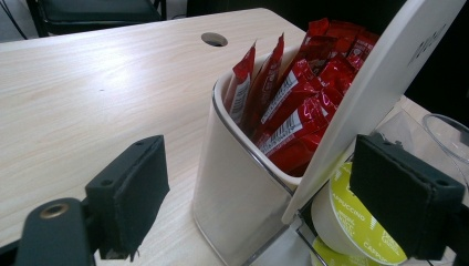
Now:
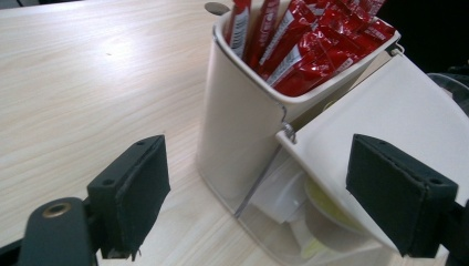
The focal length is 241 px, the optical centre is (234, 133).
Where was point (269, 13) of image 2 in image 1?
[271, 75]
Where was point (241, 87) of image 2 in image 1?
[243, 160]
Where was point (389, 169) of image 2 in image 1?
on the gripper
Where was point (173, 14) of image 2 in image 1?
[169, 46]
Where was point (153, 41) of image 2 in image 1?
[148, 75]
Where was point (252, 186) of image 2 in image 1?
[253, 254]
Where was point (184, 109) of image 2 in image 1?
[179, 149]
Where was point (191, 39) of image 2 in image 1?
[188, 72]
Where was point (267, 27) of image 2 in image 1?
[268, 86]
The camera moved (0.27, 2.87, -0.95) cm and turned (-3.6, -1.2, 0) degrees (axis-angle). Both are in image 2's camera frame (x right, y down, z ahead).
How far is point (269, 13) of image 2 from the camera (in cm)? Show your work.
Same point in image 1: (271, 75)
Lens distortion: small
Without the rotation = (271, 75) rotated by (3.6, 1.2, 0) degrees = (277, 58)
Disparity in y = 58 - 13 = 45 px
Pixels from centre = 58 - 133 = -75 px
Depth = (focal length × move down - pixels from centre × move ahead) / disparity = (241 × 2.87 - (-75) × (-0.95)) / 45 = (691.67 - 71.25) / 45 = 620.42 / 45 = 13.8 cm
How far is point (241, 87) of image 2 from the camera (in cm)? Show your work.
Same point in image 1: (243, 160)
Lens distortion: small
Without the rotation = (243, 160) rotated by (3.6, 1.2, 0) degrees = (248, 145)
Disparity in y = 145 - 87 = 58 px
Pixels from centre = 145 - 133 = 12 px
Depth = (focal length × move down - pixels from centre × move ahead) / disparity = (241 × 2.87 - 12 × (-0.95)) / 58 = (691.67 - (-11.4)) / 58 = 703.07 / 58 = 12.1 cm
